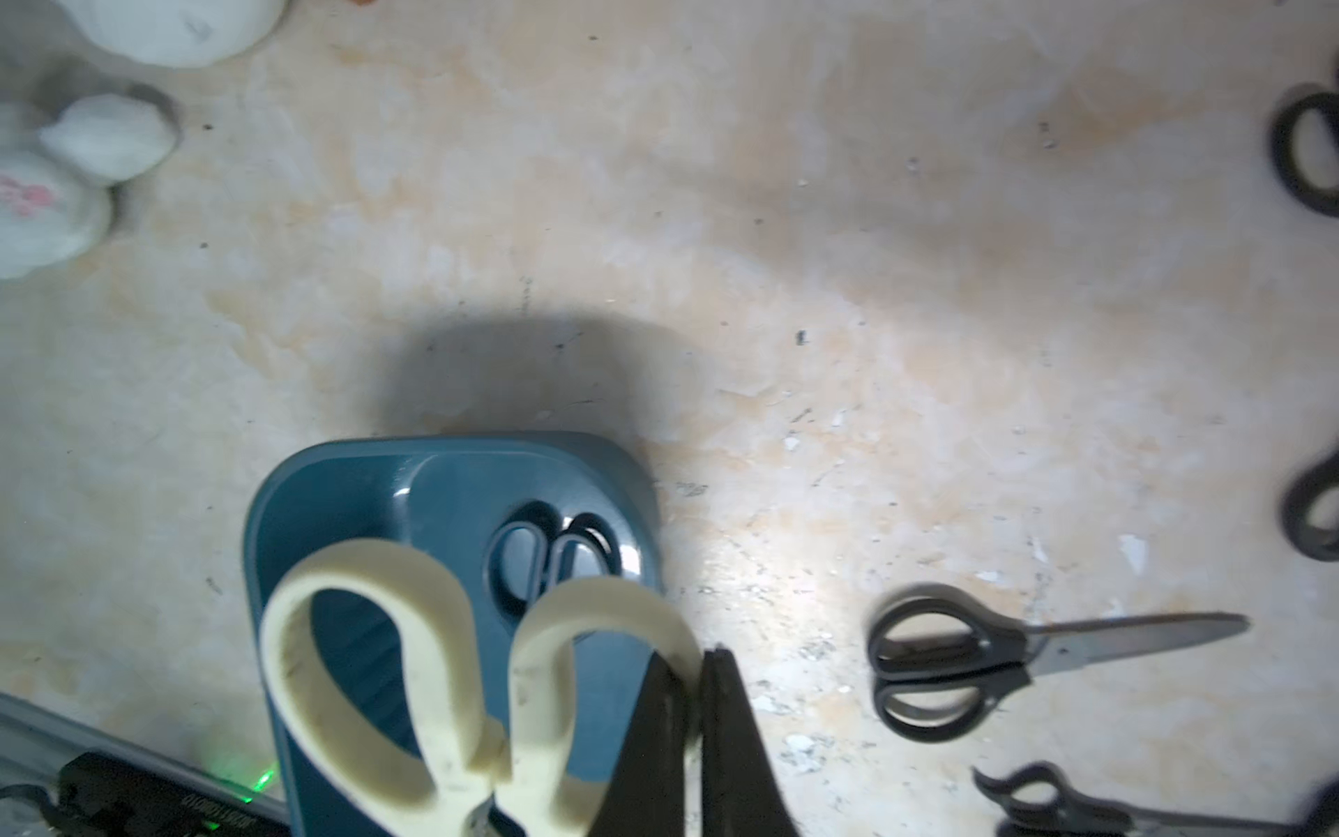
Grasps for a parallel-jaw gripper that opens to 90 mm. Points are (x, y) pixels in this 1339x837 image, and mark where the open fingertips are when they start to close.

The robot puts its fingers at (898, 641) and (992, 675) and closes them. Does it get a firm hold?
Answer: No

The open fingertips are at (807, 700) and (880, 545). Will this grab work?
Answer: No

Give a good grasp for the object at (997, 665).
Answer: [[863, 603], [998, 721]]

